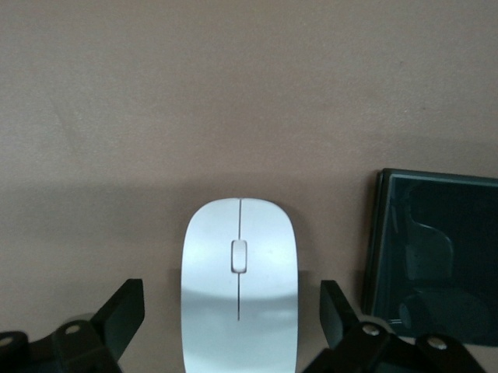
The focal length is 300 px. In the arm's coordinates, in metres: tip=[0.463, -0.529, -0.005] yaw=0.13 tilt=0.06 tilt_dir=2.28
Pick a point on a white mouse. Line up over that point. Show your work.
White mouse: pixel (239, 280)
Where the gripper would land: (232, 303)
Error right in the image ≈ 0.006 m
Error up in the image ≈ 0.020 m
Image right, in the arm's axes = (cos(yaw), sin(yaw)) = (cos(0.13), sin(0.13)) = (0.992, 0.130)
Image up, in the arm's axes = (-sin(yaw), cos(yaw)) = (-0.130, 0.992)
Move = error right × image right + error up × image up = 0.006 × (0.992, 0.130) + 0.020 × (-0.130, 0.992) = (0.003, 0.021) m
Goal = tip + move = (0.463, -0.529) + (0.003, 0.021) = (0.466, -0.508) m
Length of the move = √(0.003² + 0.021²) = 0.021 m
Lined up before moving (within 0.02 m)? 0.021 ≥ 0.02, so no
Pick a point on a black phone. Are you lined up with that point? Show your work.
Black phone: pixel (436, 256)
Where the gripper would land: (232, 303)
Error right in the image ≈ 0.101 m
Error up in the image ≈ 0.028 m
Image right, in the arm's axes = (cos(yaw), sin(yaw)) = (cos(0.13), sin(0.13)) = (0.992, 0.130)
Image up, in the arm's axes = (-sin(yaw), cos(yaw)) = (-0.130, 0.992)
Move = error right × image right + error up × image up = 0.101 × (0.992, 0.130) + 0.028 × (-0.130, 0.992) = (0.097, 0.041) m
Goal = tip + move = (0.463, -0.529) + (0.097, 0.041) = (0.560, -0.488) m
Length of the move = √(0.097² + 0.041²) = 0.105 m
Lined up (within 0.02 m)? 0.105 ≥ 0.02, so no
